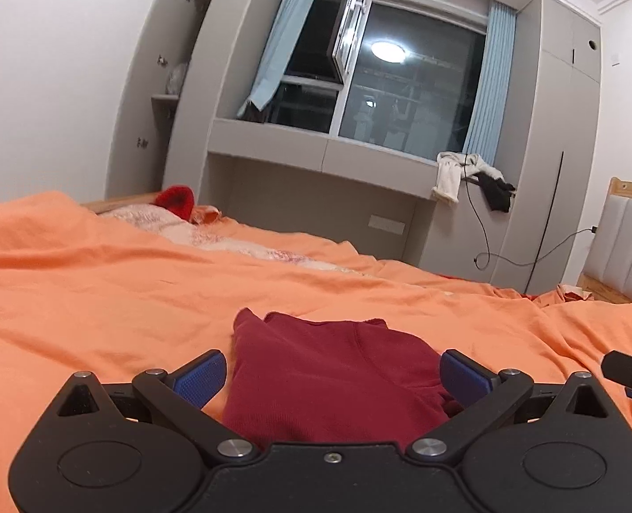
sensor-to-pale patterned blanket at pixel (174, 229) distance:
90.4cm
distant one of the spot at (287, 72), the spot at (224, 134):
the spot at (287, 72)
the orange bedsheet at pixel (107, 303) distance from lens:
35.1cm
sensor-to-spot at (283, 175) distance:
229.8cm
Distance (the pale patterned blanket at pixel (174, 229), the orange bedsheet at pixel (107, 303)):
59.0cm
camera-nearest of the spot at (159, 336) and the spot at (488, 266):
the spot at (159, 336)
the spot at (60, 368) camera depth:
21.1cm
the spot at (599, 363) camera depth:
39.9cm
